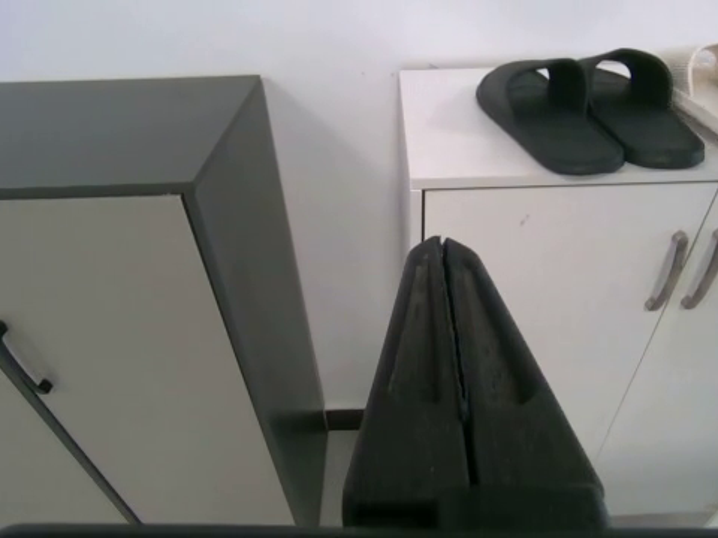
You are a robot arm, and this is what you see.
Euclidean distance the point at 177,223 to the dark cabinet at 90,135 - 161 millimetres.
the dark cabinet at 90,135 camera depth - 503 millimetres.
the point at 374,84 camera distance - 650 millimetres.
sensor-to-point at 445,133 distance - 463 millimetres.
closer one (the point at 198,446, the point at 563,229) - The point at 563,229.
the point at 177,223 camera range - 430 millimetres.
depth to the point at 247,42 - 624 millimetres.
